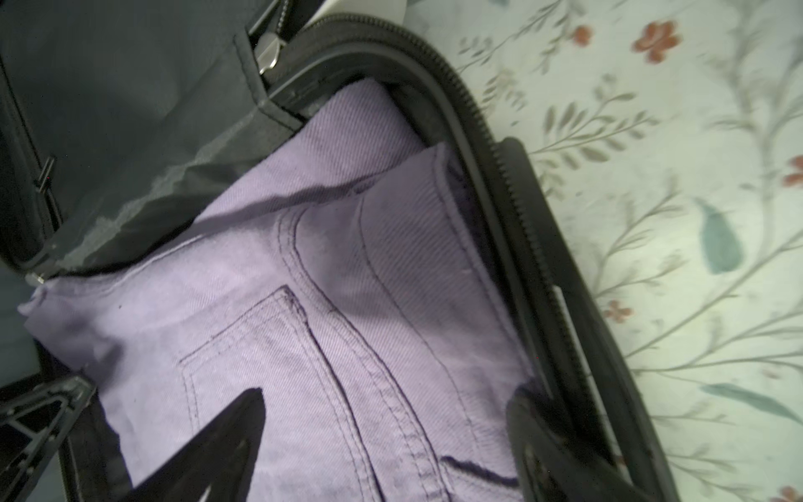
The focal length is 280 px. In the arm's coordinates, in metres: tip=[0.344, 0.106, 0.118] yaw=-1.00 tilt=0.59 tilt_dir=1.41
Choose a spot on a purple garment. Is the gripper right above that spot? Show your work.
Purple garment: pixel (322, 293)
Where the gripper would land: (411, 369)
Error right in the image ≈ -0.043 m
Error up in the image ≈ 0.026 m
Image right, in the arm's axes = (cos(yaw), sin(yaw)) = (cos(-1.00), sin(-1.00)) = (0.540, -0.841)
Image up, in the arm's axes = (-sin(yaw), cos(yaw)) = (0.841, 0.540)
Move = error right × image right + error up × image up = -0.043 × (0.540, -0.841) + 0.026 × (0.841, 0.540) = (-0.001, 0.050) m
New position = tip + move = (0.344, 0.106) + (-0.001, 0.050) = (0.343, 0.156) m
Distance to move = √((-0.001)² + 0.050²) = 0.050 m
Lined up (within 0.02 m)? 0.050 ≥ 0.02, so no
